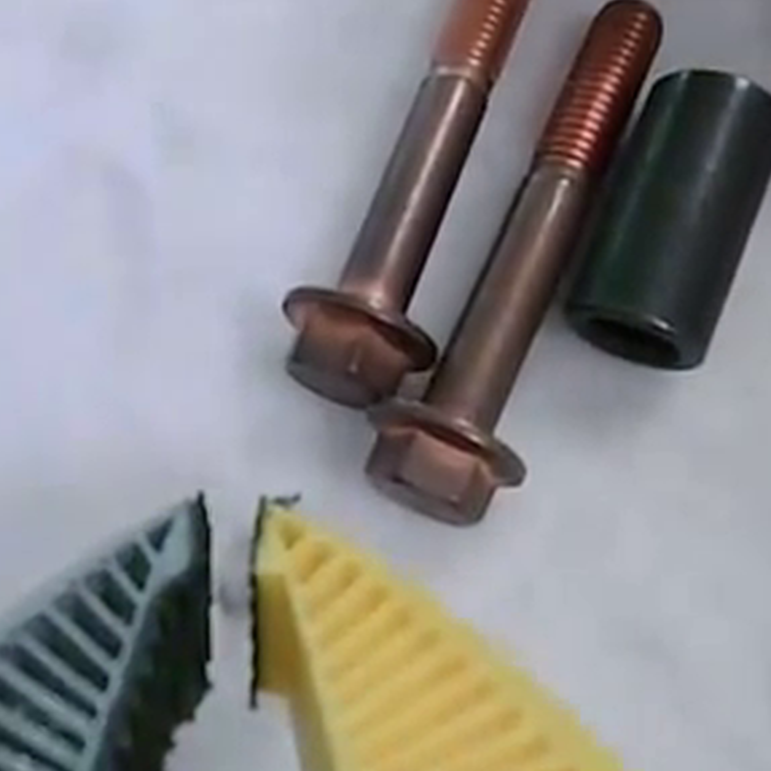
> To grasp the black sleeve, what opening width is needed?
18 millimetres
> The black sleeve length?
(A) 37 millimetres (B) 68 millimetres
(A) 37 millimetres
